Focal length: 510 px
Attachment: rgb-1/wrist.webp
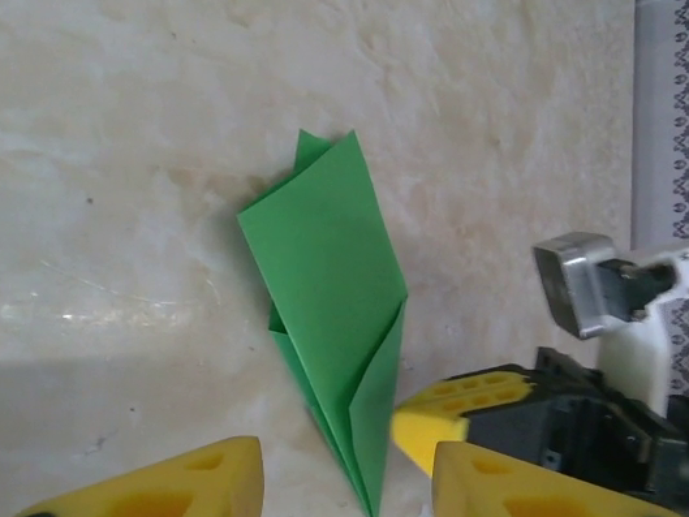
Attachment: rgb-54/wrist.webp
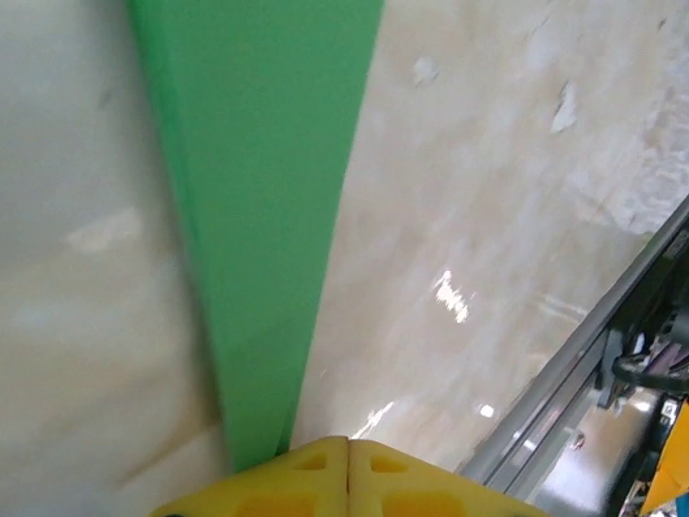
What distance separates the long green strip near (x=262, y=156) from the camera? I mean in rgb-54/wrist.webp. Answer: The distance between the lens and the long green strip near (x=262, y=156) is 6.1 cm.
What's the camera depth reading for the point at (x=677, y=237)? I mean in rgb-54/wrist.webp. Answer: Along the camera's viewing axis, the point at (x=677, y=237) is 33.5 cm out.
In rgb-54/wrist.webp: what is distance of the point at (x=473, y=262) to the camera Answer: The point at (x=473, y=262) lies at roughly 11.8 cm from the camera.
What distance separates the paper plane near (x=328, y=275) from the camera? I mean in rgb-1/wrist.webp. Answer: The range from the camera to the paper plane near (x=328, y=275) is 24.6 cm.
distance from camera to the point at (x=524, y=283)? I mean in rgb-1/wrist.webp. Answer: Along the camera's viewing axis, the point at (x=524, y=283) is 42.7 cm out.
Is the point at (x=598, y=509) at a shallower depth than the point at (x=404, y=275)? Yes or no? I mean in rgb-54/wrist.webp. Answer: no
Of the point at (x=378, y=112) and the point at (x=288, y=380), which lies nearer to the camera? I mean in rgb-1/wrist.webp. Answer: Of the point at (x=378, y=112) and the point at (x=288, y=380), the lower depth value goes to the point at (x=288, y=380).
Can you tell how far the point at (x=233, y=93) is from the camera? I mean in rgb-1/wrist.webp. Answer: The point at (x=233, y=93) appears at a camera distance of 21.8 cm.
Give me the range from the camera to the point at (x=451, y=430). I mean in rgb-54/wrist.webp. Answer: The camera's distance to the point at (x=451, y=430) comes out to 14.3 cm.
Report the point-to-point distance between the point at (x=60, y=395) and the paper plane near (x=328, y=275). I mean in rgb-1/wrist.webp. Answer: As the crow flies, the point at (x=60, y=395) to the paper plane near (x=328, y=275) is 12.3 cm.
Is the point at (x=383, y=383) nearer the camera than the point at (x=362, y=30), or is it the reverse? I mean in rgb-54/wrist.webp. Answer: For the point at (x=383, y=383) versus the point at (x=362, y=30), closer to the camera is the point at (x=362, y=30).
